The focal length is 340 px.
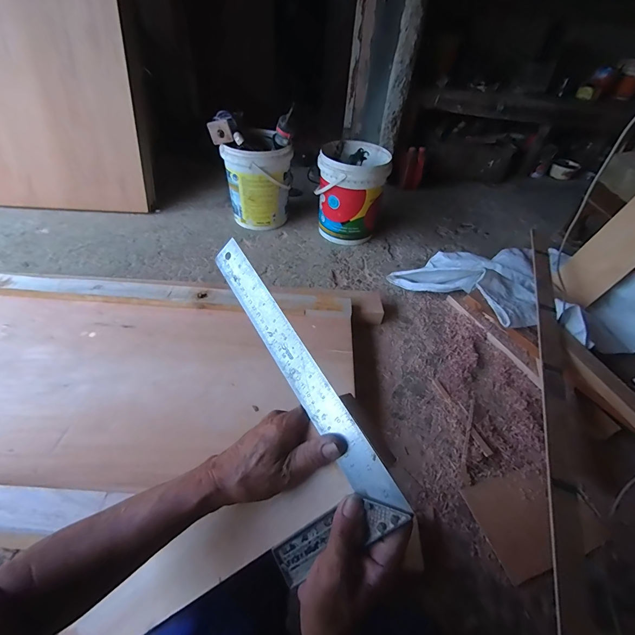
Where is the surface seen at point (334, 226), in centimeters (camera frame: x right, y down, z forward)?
(7.4, -40.8, 150.7)

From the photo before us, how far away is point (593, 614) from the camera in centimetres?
60.9

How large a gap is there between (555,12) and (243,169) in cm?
199.3

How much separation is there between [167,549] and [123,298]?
88.8 centimetres

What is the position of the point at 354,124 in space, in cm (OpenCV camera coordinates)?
(27.7, -146.1, 253.7)

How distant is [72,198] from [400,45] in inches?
67.75

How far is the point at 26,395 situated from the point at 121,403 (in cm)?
24.4

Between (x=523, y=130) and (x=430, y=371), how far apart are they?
1980 millimetres

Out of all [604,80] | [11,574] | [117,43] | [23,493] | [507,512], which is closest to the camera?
[11,574]

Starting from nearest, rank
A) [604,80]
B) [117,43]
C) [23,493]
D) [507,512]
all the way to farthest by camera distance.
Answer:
1. [23,493]
2. [507,512]
3. [117,43]
4. [604,80]

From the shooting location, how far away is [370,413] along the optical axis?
0.957m

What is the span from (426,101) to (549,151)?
0.861 metres

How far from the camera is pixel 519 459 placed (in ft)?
2.883

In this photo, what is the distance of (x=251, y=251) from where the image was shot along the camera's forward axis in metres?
1.526

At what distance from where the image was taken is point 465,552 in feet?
2.410

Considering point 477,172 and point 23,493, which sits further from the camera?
point 477,172

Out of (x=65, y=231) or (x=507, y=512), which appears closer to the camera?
(x=507, y=512)

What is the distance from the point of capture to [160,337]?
1.016 metres

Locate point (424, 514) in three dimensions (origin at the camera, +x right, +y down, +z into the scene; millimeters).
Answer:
(250, 462, 784)

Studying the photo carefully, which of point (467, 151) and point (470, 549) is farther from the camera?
point (467, 151)

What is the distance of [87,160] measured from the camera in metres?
1.576

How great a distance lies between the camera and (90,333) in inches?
40.08

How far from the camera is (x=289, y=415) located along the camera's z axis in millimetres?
338
